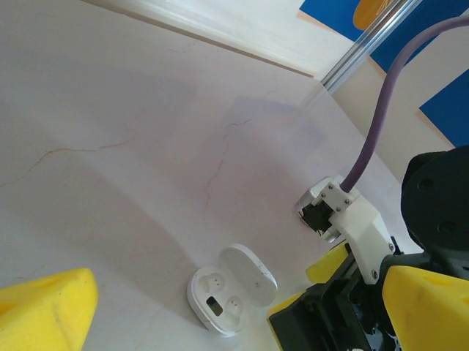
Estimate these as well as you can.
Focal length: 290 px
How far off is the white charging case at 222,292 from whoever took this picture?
Approximately 24.0 centimetres.
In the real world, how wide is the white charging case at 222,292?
That'd be about 6.5 centimetres.
